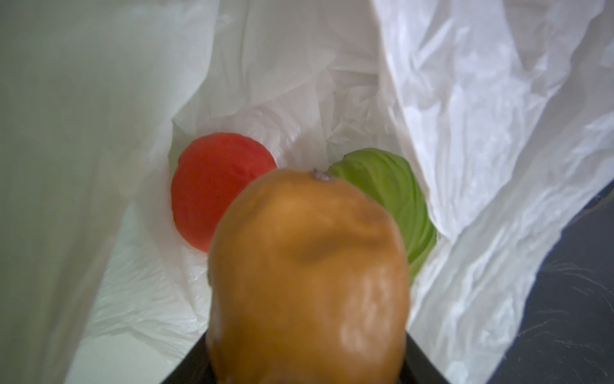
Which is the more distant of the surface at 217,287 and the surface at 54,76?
For the surface at 217,287 versus the surface at 54,76, the deeper object is the surface at 54,76.

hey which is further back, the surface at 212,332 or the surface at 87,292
Checking the surface at 212,332 against the surface at 87,292, the farther from the camera turns out to be the surface at 87,292.

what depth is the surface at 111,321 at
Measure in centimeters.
The camera's distance to the surface at 111,321 comes out to 18.2 cm.

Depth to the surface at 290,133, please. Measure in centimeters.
The distance between the lens and the surface at 290,133 is 16.6 cm.

